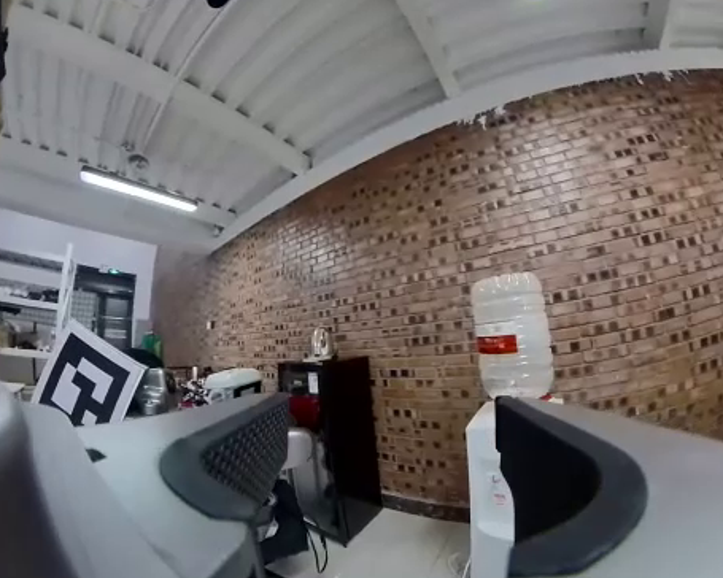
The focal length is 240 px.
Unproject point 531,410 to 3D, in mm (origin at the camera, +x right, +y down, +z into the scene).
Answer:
(56, 42, 64)

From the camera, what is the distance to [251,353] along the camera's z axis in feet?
7.604

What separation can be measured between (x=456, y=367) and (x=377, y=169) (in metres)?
1.430

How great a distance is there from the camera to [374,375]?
1461 millimetres

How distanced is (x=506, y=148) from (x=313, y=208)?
1.528 meters

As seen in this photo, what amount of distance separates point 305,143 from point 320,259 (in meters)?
1.162

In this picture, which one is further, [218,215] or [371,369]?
[218,215]

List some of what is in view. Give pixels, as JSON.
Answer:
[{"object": "dispenser", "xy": [483, 502]}]

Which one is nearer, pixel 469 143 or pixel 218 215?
pixel 469 143

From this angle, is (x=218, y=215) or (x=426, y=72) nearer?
(x=426, y=72)

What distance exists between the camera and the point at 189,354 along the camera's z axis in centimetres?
354.9

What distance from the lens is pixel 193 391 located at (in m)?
1.497

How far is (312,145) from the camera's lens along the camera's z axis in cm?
205.5

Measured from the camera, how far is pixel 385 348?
1.438 metres

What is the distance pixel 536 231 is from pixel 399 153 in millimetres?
1063

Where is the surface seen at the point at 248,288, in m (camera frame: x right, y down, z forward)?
(-1.202, -0.001, 2.475)

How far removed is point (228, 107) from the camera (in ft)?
4.915

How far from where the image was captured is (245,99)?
57.86 inches
